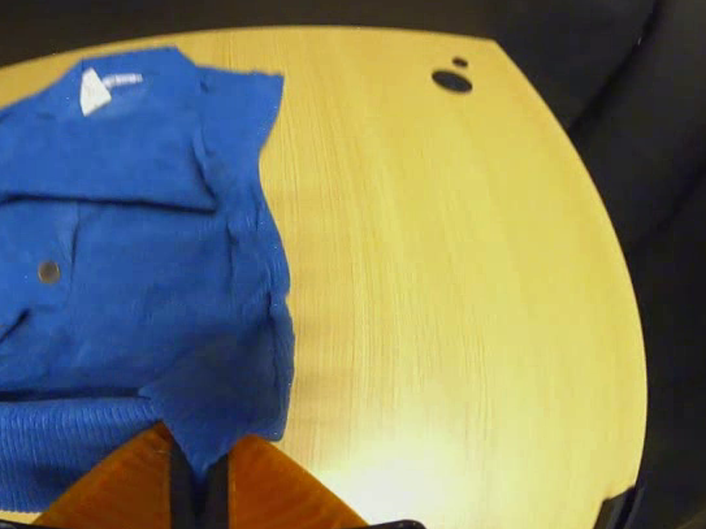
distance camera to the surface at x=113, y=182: 13.0 in
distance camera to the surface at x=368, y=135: 16.9 in
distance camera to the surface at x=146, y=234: 12.6 in
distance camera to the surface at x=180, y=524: 2.8 in
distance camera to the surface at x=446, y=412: 12.0 in
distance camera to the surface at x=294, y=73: 18.6 in
